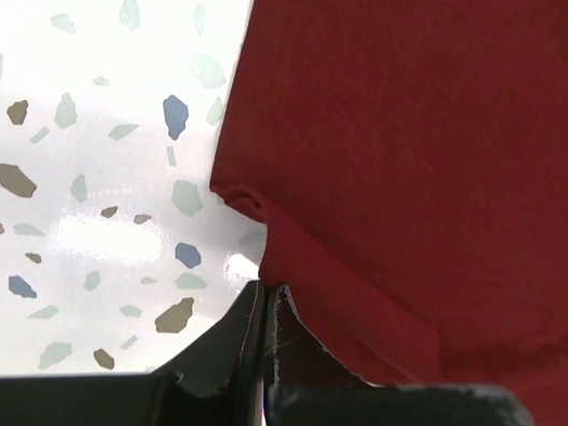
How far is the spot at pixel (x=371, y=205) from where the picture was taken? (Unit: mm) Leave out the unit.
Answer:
241
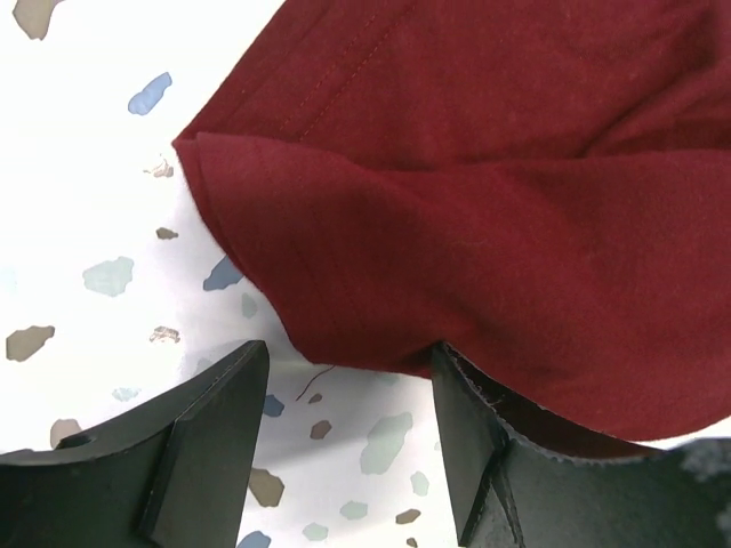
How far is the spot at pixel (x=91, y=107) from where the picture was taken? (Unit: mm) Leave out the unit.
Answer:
129
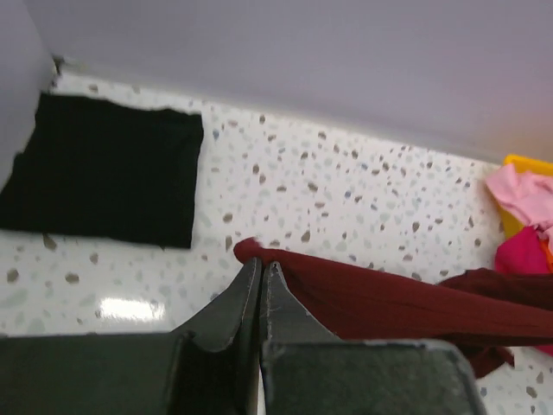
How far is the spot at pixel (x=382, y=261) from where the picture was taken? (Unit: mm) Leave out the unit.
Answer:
611
